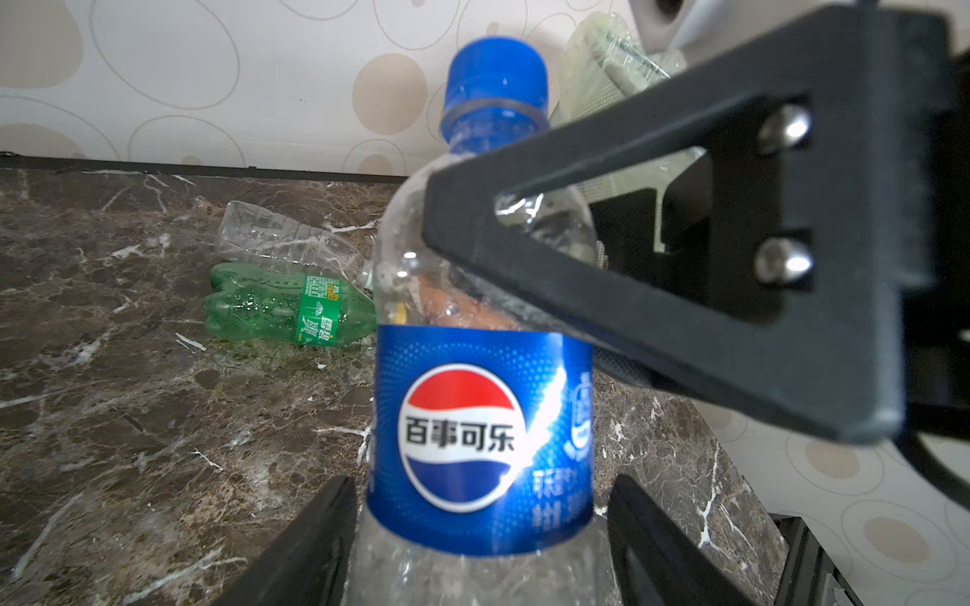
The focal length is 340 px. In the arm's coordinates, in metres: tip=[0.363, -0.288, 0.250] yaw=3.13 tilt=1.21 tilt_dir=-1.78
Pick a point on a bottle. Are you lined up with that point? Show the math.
Bottle: pixel (473, 435)
Going straight down, the gripper lands at: (478, 499)
Error right in the image ≈ -0.017 m
Error up in the image ≈ 0.004 m
Image right, in the arm's axes = (cos(yaw), sin(yaw)) = (cos(3.13), sin(3.13)) = (-1.000, 0.012)
Image up, in the arm's axes = (-sin(yaw), cos(yaw)) = (-0.012, -1.000)
Move = error right × image right + error up × image up = -0.017 × (-1.000, 0.012) + 0.004 × (-0.012, -1.000) = (0.017, -0.004) m
Target = tip + move = (0.363, -0.288) + (0.017, -0.004) = (0.380, -0.292) m
Distance to move = √(0.017² + (-0.004)²) = 0.017 m
Lined up (within 0.02 m)? 0.017 < 0.02, so yes
